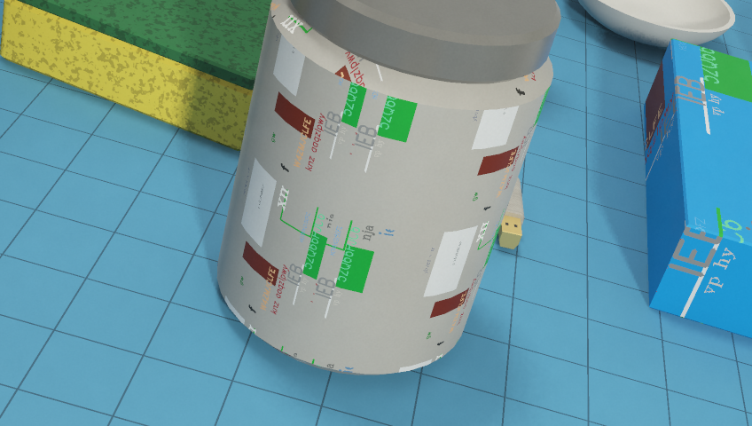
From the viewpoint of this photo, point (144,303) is 0.393 meters away.
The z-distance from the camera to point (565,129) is 0.570 meters.
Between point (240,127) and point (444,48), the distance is 0.170 meters.
